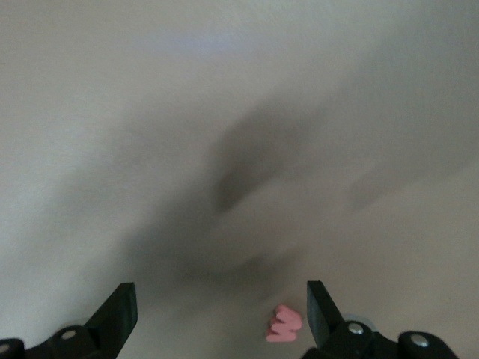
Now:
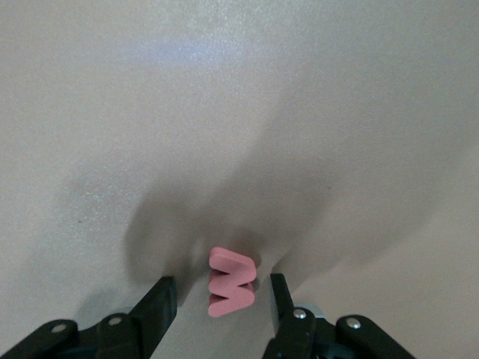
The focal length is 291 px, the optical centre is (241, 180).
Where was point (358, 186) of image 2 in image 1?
[377, 294]
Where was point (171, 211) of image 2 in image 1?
[261, 281]
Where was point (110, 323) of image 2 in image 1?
on the gripper
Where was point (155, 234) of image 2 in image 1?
[248, 290]
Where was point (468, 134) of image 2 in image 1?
[456, 283]
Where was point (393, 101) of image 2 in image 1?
[416, 255]
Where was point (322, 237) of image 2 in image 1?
[345, 314]
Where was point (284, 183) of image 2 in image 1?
[333, 282]
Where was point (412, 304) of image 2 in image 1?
out of view
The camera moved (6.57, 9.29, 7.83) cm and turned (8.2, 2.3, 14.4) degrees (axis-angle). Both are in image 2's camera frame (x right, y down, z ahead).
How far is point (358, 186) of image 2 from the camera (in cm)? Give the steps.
In image 1: (377, 294)
Lens distortion: small
Without the rotation = (377, 294) rotated by (-8.2, -2.3, -14.4) degrees = (401, 303)
Disparity in y = 303 - 186 = 117 px
Pixels from centre = 303 - 180 = 123 px
Depth = (focal length · move down - pixels from centre · move ahead) / disparity = (291 · 9.29 - 123 · 7.83) / 117 = (2703.39 - 963.09) / 117 = 1740.3 / 117 = 14.9 cm
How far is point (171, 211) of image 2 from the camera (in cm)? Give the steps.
In image 1: (261, 281)
Lens distortion: small
Without the rotation = (261, 281) rotated by (-8.2, -2.3, -14.4) degrees = (282, 322)
Disparity in x = 282 - 171 = 111 px
Pixels from centre = 282 - 241 = 41 px
Depth = (focal length · move right - pixels from centre · move ahead) / disparity = (291 · 6.57 - 41 · 7.83) / 111 = (1911.87 - 321.03) / 111 = 1590.84 / 111 = 14.3 cm
